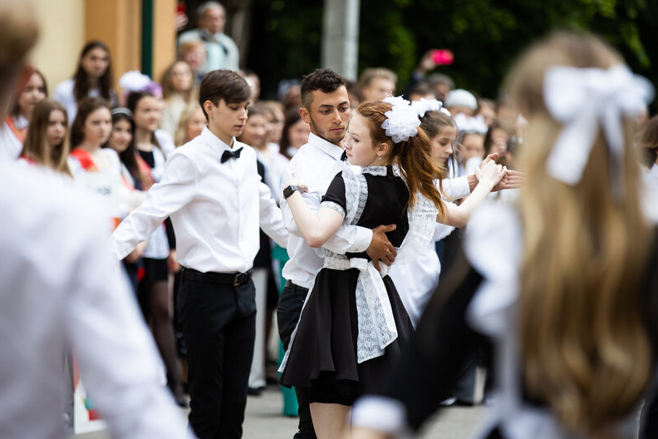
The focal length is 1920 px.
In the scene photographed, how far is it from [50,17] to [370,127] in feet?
41.9

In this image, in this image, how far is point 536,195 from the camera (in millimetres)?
3996

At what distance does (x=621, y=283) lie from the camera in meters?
3.94

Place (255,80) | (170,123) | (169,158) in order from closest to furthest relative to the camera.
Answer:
(169,158), (170,123), (255,80)

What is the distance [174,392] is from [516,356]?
34.8ft

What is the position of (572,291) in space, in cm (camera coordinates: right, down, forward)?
(49, 14, 386)

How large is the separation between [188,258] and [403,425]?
6.27m

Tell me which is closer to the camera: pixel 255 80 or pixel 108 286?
pixel 108 286

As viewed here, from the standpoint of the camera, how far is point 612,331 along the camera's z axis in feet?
12.9

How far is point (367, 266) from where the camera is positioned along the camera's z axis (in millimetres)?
9172

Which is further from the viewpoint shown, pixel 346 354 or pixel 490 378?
pixel 346 354

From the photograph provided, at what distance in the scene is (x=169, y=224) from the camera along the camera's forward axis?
15.3 metres

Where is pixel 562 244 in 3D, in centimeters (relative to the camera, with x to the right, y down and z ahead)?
(47, 5, 385)

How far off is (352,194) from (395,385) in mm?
4559

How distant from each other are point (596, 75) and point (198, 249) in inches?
257

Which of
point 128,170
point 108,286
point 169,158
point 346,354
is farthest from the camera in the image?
point 128,170

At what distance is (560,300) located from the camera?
386 centimetres

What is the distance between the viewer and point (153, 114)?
50.8 feet

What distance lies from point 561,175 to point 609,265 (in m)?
0.21

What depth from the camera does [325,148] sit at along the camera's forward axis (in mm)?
10508

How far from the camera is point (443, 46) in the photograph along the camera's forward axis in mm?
40221

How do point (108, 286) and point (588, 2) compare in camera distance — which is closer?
point (108, 286)

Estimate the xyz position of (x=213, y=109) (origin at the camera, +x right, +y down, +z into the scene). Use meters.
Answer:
(-0.65, -0.62, 10.84)
